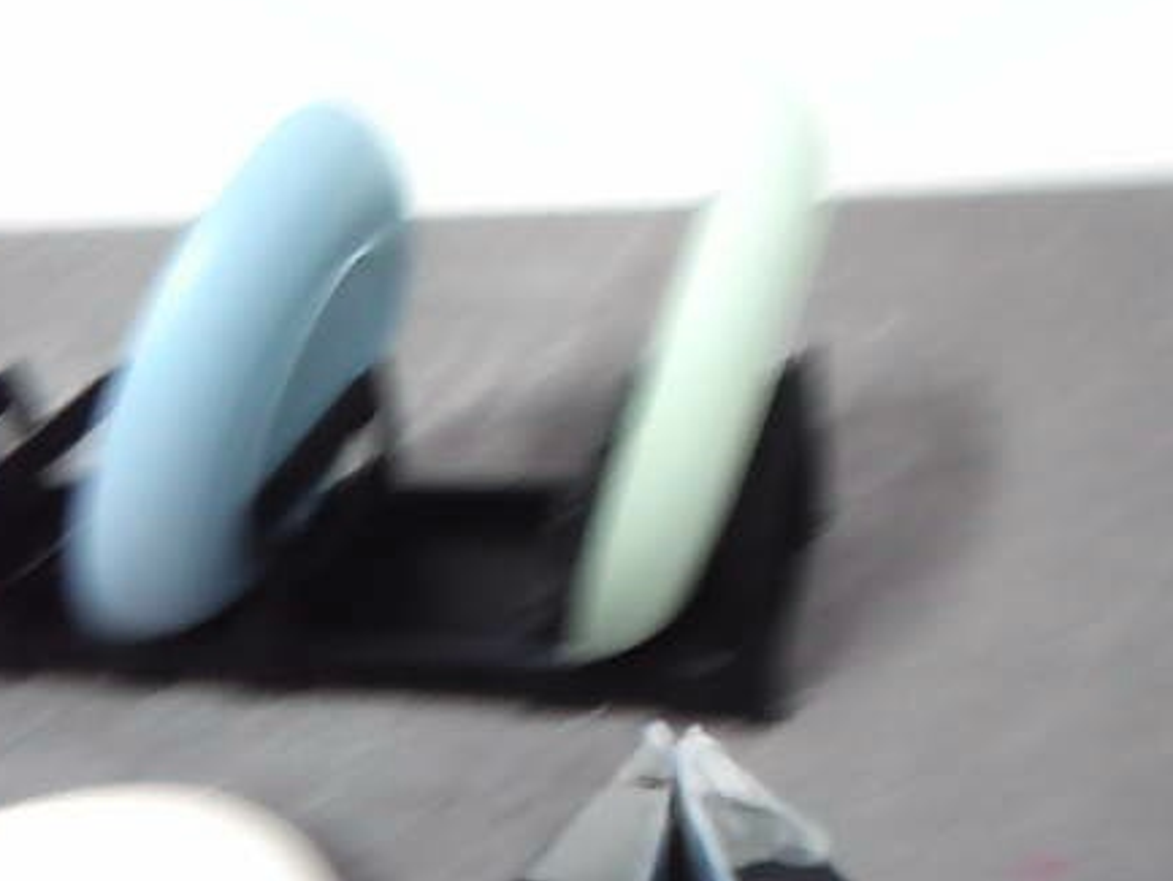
To end up at the pale sage green round plate @ [697, 386], should the light blue round plate @ [226, 375] be nudged left or right?
Answer: Right.
Which side of the image would the pale sage green round plate @ [697, 386] move toward on its way to the long low black plastic rack @ [442, 586], the left or the right?
Answer: Left.
Take the pale sage green round plate @ [697, 386] as the reference point: in the frame, is the long low black plastic rack @ [442, 586] up or down from it?
Answer: Down.
Against the long low black plastic rack @ [442, 586] as a reference, what is the depth of the pale sage green round plate @ [697, 386] relative to the camera? Answer farther or closer.
Answer: Closer.
From the long low black plastic rack @ [442, 586], is the light blue round plate @ [226, 375] down or up in the frame?
Answer: Up.
